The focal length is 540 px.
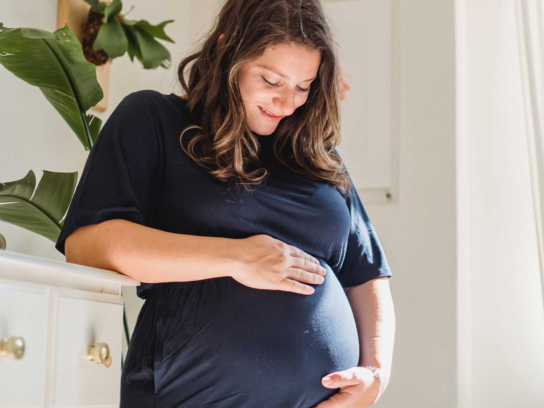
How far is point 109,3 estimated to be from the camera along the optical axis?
1.67m

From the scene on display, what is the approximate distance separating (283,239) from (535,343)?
143 cm

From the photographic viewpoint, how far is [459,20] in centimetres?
213

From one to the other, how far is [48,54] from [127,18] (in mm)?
836

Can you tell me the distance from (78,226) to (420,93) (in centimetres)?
165

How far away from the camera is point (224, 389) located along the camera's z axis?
0.85 metres

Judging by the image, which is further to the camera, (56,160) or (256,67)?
(56,160)

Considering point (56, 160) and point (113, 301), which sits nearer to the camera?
point (113, 301)

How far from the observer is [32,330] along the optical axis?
2.06ft

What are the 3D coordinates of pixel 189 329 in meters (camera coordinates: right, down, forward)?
(-0.13, 0.20, 0.86)

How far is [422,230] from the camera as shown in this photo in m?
2.06

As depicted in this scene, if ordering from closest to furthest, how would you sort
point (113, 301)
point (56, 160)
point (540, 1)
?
point (113, 301) → point (56, 160) → point (540, 1)

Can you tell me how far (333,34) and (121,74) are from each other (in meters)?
1.10

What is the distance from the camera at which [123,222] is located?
816mm

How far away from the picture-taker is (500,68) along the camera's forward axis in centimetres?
213

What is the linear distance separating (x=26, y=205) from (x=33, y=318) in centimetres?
69

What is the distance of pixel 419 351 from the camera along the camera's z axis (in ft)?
6.49

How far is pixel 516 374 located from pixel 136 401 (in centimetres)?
158

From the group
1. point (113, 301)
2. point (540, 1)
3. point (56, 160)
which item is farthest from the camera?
point (540, 1)

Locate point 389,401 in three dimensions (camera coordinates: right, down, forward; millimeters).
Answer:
(433, 726, 1979)

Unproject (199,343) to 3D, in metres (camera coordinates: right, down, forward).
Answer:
(-0.12, 0.22, 0.85)

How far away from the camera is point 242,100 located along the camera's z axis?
3.44 ft

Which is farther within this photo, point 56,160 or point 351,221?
point 56,160
